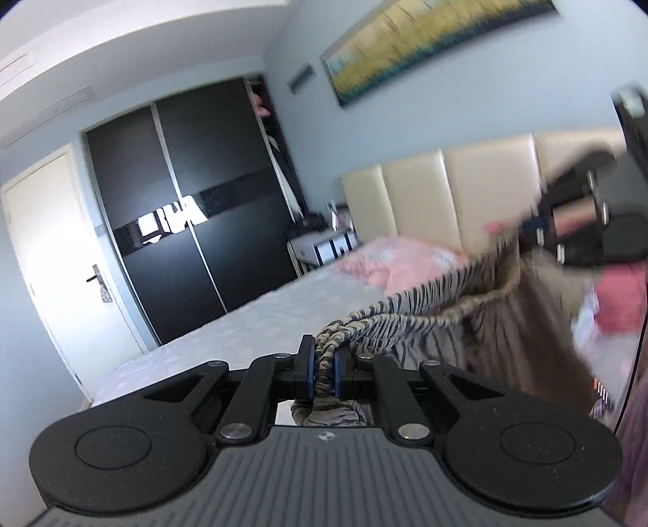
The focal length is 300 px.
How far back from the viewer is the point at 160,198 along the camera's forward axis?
223.1cm

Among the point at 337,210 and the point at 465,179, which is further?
the point at 337,210

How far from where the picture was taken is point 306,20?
158.4 cm

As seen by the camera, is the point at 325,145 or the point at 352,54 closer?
the point at 352,54

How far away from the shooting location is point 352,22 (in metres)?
1.291

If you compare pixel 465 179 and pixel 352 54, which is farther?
pixel 352 54

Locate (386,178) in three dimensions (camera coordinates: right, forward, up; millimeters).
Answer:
(341, 1591, 500)

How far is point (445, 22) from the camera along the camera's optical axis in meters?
0.874

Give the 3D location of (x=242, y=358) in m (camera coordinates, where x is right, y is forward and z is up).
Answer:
(-0.328, 1.149, -0.355)

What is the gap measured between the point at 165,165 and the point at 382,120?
1803mm

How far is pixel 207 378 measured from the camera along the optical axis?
80mm

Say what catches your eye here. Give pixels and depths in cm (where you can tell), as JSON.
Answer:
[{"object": "cloth", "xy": [539, 324]}, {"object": "beige headboard", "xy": [425, 199], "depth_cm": 140.4}, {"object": "waistband", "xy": [405, 316]}]

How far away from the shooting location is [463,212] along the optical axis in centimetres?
122.9

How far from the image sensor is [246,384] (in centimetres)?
8.0

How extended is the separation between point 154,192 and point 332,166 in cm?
148.9

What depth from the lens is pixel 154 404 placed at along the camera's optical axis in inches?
2.46

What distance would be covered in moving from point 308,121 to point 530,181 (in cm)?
179.3

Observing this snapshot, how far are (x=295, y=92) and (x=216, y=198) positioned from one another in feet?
3.657
